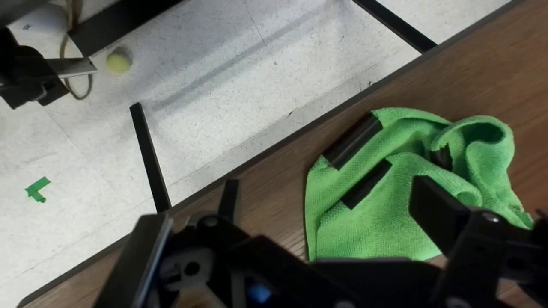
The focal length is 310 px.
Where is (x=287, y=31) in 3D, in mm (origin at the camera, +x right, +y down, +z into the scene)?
(36, -365, 927)

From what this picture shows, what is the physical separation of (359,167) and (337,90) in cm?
80.6

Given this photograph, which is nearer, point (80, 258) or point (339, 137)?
point (339, 137)

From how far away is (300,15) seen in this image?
916mm

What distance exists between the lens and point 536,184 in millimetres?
292

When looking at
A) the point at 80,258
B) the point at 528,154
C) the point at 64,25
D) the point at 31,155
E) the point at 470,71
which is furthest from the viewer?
the point at 80,258

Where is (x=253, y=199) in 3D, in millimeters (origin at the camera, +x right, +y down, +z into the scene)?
(-18, 36, 257)

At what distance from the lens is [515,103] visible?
259 mm

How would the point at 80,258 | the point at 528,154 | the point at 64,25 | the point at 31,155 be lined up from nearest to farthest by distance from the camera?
the point at 528,154 < the point at 64,25 < the point at 31,155 < the point at 80,258

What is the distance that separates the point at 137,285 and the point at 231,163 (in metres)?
0.977

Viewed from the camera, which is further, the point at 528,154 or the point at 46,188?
the point at 46,188

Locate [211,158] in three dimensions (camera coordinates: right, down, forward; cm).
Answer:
(-20.7, 1.3, 103.1)

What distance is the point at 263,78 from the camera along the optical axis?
3.171ft

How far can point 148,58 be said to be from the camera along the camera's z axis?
892mm

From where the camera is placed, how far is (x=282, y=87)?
98.6 cm

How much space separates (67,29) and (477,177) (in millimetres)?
979

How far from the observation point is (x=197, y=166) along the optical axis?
1031 mm

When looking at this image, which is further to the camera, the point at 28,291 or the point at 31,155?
the point at 28,291

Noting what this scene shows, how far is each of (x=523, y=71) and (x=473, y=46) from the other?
1.95 inches

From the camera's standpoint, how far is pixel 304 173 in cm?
25.7

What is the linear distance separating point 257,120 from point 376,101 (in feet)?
2.557

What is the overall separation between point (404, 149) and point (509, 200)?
91 mm

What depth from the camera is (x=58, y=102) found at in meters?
0.892
